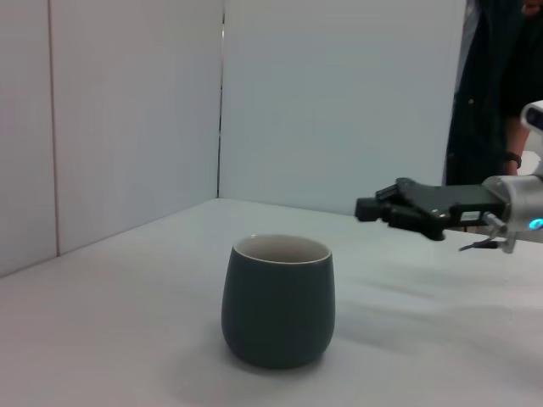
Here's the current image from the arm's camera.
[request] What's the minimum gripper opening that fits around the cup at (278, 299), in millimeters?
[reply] 91 mm
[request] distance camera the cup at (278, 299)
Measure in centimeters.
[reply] 39.0 cm
